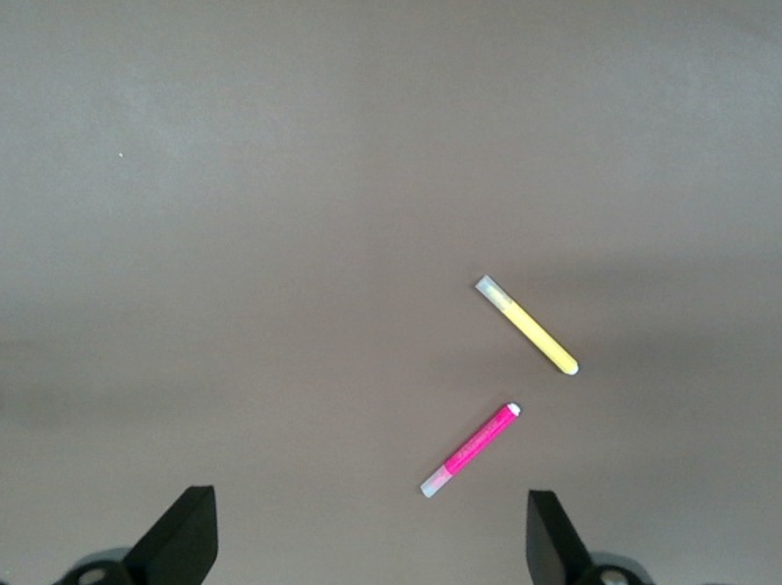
Input: In the wrist camera, up or down from the end effector centerline, how far is the yellow pen at (487, 288)? (in mm) Don't use digits.
Output: Up: forty-one millimetres.
Input: Need the left-right offset of the yellow pen at (487, 288) wrt the fingertips. (in mm) Don't use digits.
Output: Right: eighty-six millimetres.
Input: What's the camera depth reading for the magenta-pink pen at (509, 411)? (in mm) Don't use digits.
Output: Five hundred thirty-one millimetres.
Input: If the gripper were to line up with the magenta-pink pen at (509, 411), would it shift left or right?
Output: Right.
Input: What is the projected distance from the fingertips to the yellow pen at (487, 288) along the approach direction? (in mm) Don't use digits.
Output: Three hundred forty millimetres.
